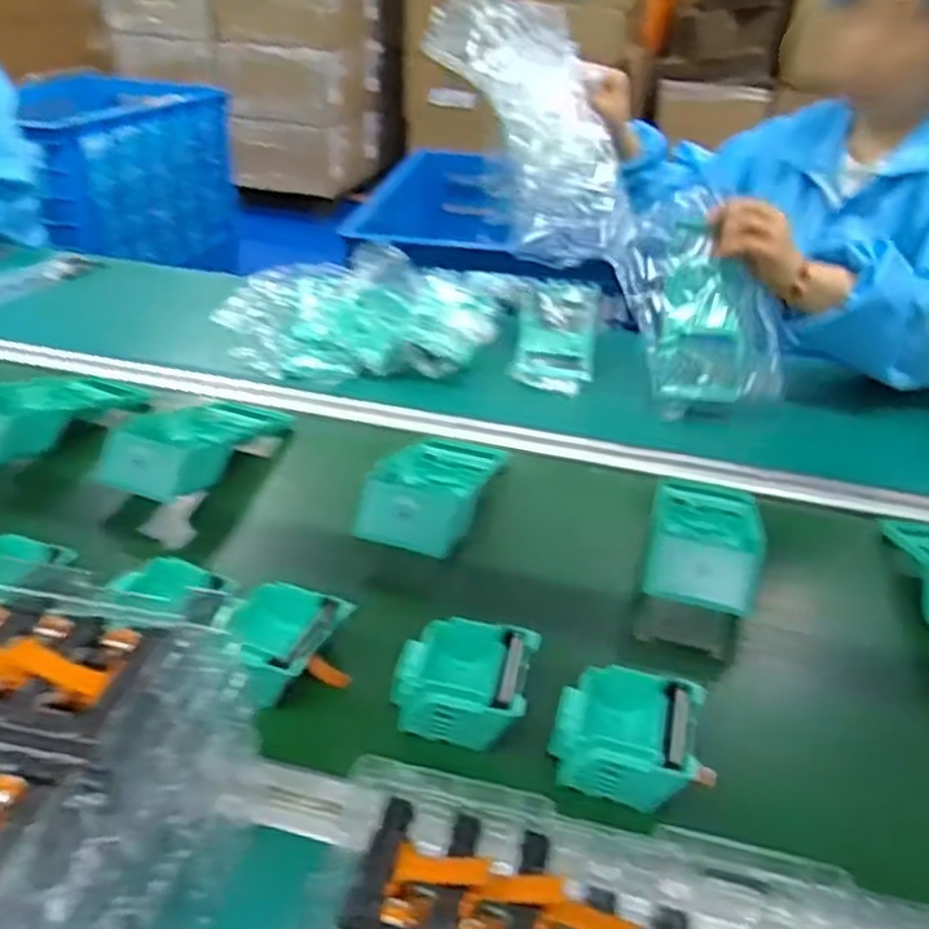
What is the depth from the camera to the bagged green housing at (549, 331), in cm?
103.9
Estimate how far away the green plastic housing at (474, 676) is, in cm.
53.8
